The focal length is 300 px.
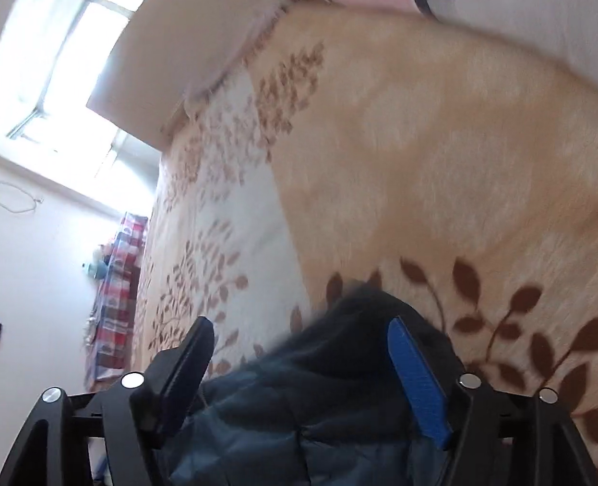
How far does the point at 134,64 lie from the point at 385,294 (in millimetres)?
1595

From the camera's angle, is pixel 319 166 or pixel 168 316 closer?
pixel 319 166

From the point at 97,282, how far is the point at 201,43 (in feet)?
5.904

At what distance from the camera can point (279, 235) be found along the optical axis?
367 mm

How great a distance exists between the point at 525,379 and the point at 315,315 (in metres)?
0.195

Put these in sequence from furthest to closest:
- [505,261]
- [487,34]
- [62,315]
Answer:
[62,315] → [487,34] → [505,261]

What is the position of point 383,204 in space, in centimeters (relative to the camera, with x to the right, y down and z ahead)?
(7.7, -3.5, 26.4)

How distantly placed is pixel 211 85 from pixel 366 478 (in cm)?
132.7

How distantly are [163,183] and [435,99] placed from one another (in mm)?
1125

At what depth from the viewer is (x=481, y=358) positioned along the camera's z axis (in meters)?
0.155

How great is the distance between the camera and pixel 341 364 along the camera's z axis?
0.218 meters

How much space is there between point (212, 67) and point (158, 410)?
4.515 ft

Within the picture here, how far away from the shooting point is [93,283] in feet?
6.044

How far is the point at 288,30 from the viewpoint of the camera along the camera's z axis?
739 mm

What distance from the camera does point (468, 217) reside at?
197mm

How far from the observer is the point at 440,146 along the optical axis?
0.235 metres

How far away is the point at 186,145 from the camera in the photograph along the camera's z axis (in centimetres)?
104.9

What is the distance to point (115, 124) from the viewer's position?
1.346 meters

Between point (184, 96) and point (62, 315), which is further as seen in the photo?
point (62, 315)

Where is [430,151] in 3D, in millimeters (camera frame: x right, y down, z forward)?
(119, -83, 242)

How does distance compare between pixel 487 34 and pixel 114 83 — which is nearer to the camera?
pixel 487 34

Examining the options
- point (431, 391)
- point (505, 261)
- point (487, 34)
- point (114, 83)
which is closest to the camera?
point (431, 391)

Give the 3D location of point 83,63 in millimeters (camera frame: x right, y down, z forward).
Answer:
(-2032, -1715, 1858)
